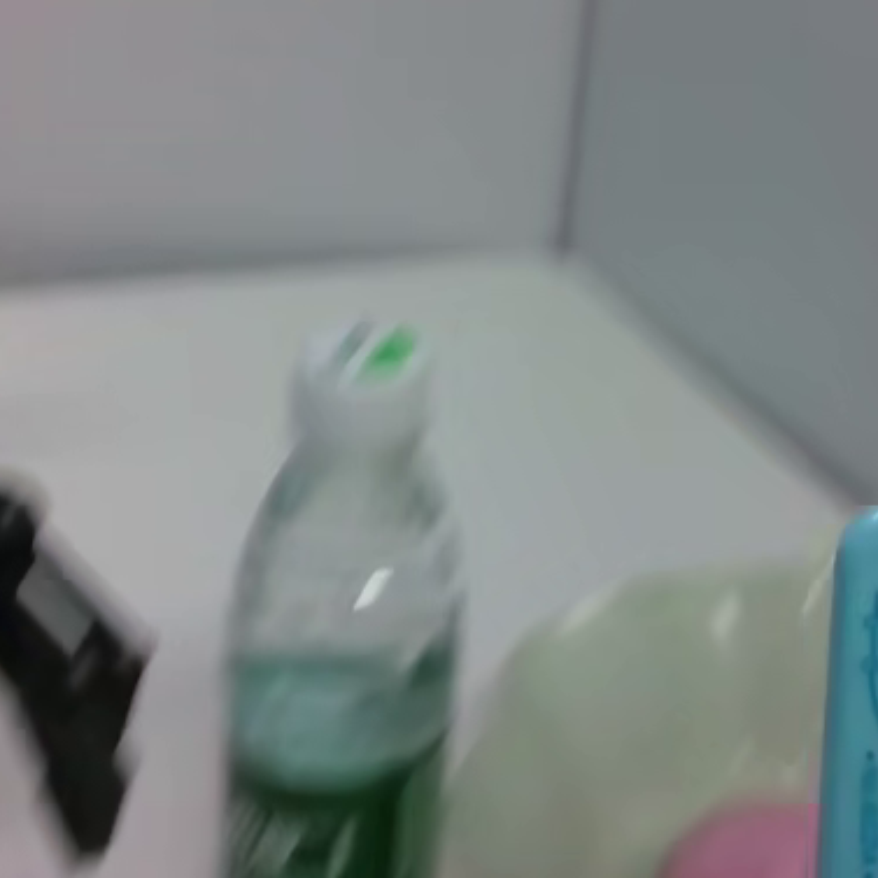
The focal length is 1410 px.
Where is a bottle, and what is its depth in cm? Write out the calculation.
Pixel: (348, 588)
Edges: (236, 600), (460, 602)
Size in pixels = √((460 − 236)² + (602 − 600)²) = 224 px
Real size ≈ 5.5 cm
Distance from the camera = focal length × real size ÷ size in pixels = 1410 × 5.5 ÷ 224 = 34.6 cm
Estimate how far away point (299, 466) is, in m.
0.337
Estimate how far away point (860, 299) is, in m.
0.630
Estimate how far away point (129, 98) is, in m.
0.781
